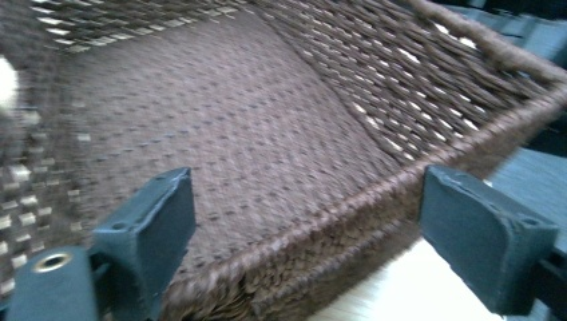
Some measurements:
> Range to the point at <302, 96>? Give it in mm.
305 mm
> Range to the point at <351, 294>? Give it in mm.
186 mm
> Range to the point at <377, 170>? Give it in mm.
249 mm
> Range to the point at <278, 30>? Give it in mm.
381 mm
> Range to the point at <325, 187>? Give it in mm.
236 mm
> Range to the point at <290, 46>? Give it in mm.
364 mm
